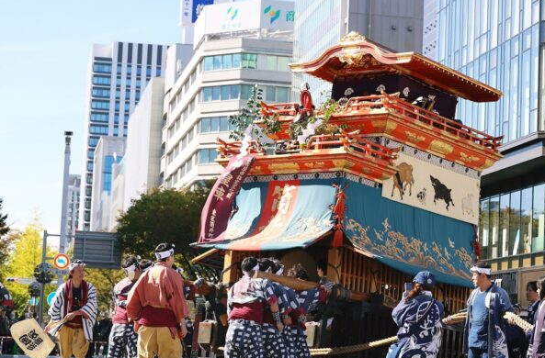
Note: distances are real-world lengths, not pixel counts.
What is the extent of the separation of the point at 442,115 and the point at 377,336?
22.5ft

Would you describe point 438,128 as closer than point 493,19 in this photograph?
Yes

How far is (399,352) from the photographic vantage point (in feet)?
42.3

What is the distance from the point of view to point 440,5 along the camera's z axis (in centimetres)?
5284

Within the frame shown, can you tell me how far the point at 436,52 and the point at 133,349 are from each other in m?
39.3

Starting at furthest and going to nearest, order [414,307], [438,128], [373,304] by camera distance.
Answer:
1. [438,128]
2. [373,304]
3. [414,307]

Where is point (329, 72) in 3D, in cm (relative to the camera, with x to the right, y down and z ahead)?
(115, -214, 2248)

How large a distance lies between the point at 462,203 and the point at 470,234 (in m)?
0.68

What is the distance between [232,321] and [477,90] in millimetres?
10312

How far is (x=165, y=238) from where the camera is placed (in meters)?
56.1

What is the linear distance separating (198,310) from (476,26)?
106 feet

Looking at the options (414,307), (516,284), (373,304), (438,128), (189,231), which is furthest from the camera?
(189,231)

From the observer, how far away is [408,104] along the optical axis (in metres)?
19.9

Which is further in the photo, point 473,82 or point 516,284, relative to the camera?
point 516,284

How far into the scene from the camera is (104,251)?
1952 inches

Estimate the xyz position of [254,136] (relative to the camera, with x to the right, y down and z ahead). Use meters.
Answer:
(-0.34, -0.78, 20.38)

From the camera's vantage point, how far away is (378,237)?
748 inches

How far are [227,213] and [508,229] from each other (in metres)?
28.6

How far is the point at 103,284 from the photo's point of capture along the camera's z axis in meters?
79.3

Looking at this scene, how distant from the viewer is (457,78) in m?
22.4

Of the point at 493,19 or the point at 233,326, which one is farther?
the point at 493,19

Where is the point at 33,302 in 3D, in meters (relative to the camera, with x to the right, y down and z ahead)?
(-12.38, 6.40, 57.84)

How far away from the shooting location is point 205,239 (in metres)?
19.7
